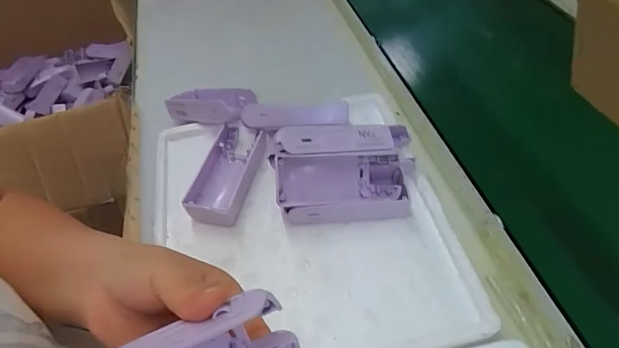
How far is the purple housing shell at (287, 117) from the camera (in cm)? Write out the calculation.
Opposite edges: (240, 118), (348, 114)
True span ≈ 10.6 cm
Apparent span = √((348 − 240)² + (118 − 114)²) = 108 px
Focal length ≈ 380 px
Distance = focal length × true span / apparent span = 380 × 10.6 / 108 = 37.3 cm
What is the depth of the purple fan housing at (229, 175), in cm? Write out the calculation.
Opposite edges: (239, 128), (198, 222)
True span ≈ 9.8 cm
Apparent span = √((239 − 198)² + (222 − 128)²) = 103 px
Distance = focal length × true span / apparent span = 380 × 9.8 / 103 = 36.2 cm
